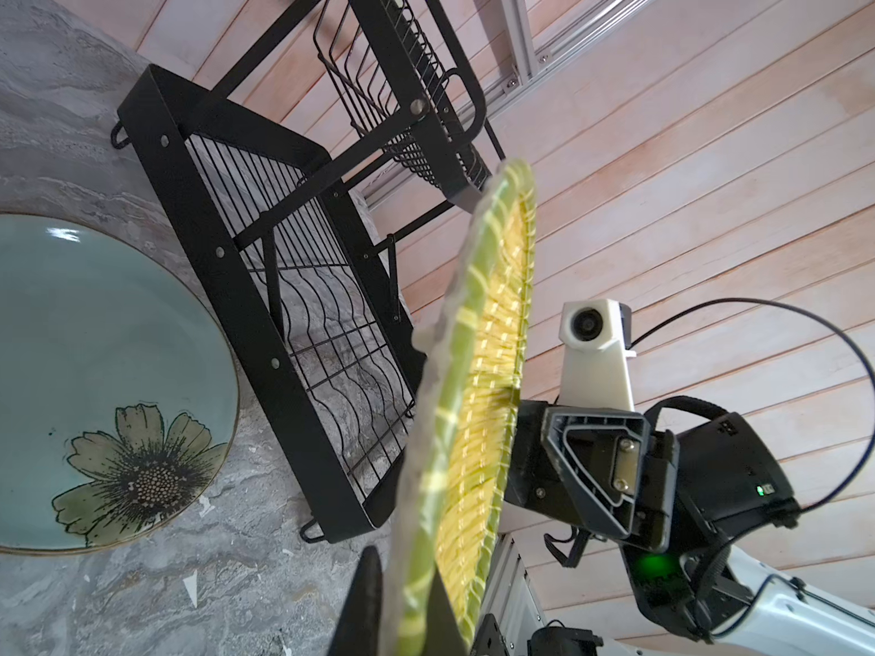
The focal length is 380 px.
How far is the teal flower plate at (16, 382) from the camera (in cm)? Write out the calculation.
Real size ≈ 19.0 cm
Opposite edges: (53, 218), (53, 554)
Size in pixels = 554 − 218 = 336 px
Depth = focal length × real size ÷ size in pixels = 380 × 19.0 ÷ 336 = 21.5 cm
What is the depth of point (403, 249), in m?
0.840
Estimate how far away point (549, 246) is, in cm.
71.8
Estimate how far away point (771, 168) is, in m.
0.586
